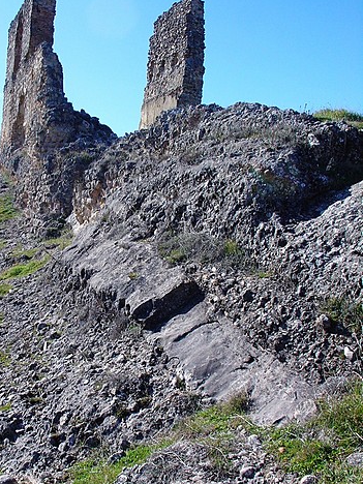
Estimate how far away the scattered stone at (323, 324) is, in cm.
517.4
